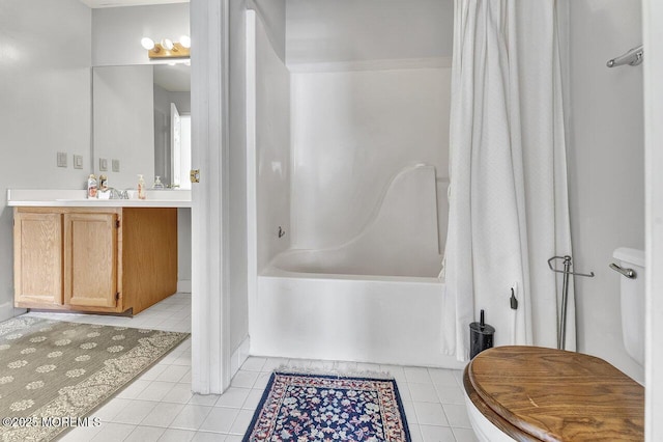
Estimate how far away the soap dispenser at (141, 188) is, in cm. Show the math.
Edge pixels: (140, 174), (141, 199)
True span: about 20.9 cm
Apparent span = sqrt((141 - 140)^2 + (199 - 174)^2) = 25 px
Focal length: about 320 px
Depth = focal length * true span / apparent span = 320 * 20.9 / 25 = 267.5 cm
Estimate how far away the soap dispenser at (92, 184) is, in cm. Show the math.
Edge pixels: (92, 173), (91, 198)
True span: about 20.5 cm
Apparent span = sqrt((92 - 91)^2 + (198 - 173)^2) = 25 px
Depth = focal length * true span / apparent span = 320 * 20.5 / 25 = 262.4 cm
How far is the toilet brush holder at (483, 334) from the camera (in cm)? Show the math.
Edge pixels: (483, 309), (470, 359)
True span: about 21.3 cm
Apparent span = sqrt((483 - 470)^2 + (359 - 309)^2) = 52 px
Depth = focal length * true span / apparent span = 320 * 21.3 / 52 = 131.1 cm
